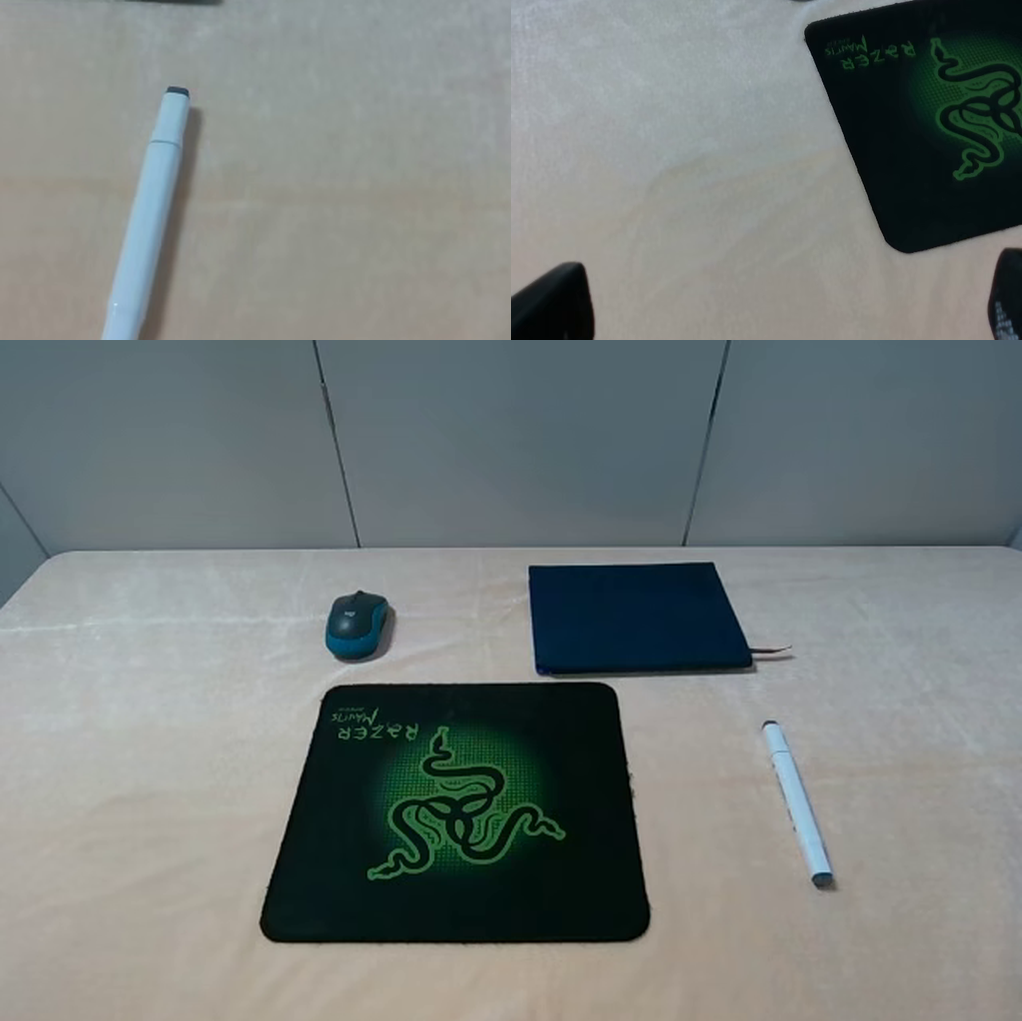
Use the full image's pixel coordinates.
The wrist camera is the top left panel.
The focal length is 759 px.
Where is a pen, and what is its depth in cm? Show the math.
Position in the image: (146, 237)
Opposite edges: (125, 234), (161, 243)
Size in pixels = √((161 − 125)² + (243 − 234)²) = 37 px
Real size ≈ 1.7 cm
Distance = focal length × real size / size in pixels = 759 × 1.7 / 37 = 34.9 cm
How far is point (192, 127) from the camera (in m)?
0.422
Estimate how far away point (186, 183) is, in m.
0.401
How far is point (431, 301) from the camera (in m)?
0.367
